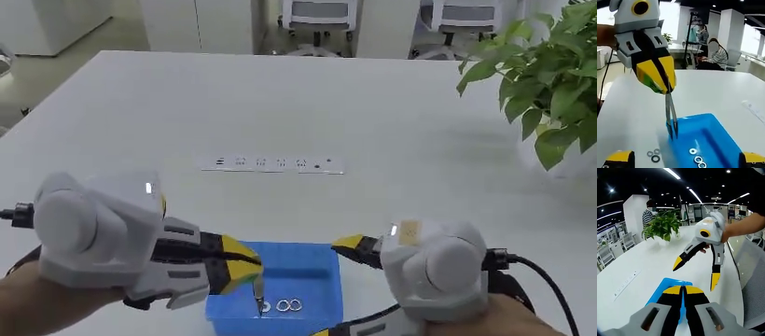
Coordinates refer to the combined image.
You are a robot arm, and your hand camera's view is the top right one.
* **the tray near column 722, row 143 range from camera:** 0.2m
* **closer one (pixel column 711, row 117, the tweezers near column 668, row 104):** the tweezers near column 668, row 104
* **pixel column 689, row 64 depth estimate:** 2.5m
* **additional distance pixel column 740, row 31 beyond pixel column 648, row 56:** 3.5m
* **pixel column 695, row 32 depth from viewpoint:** 1.8m
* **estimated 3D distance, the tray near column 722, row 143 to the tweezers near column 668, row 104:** 0.2m
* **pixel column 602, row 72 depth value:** 2.9m
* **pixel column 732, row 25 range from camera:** 3.4m
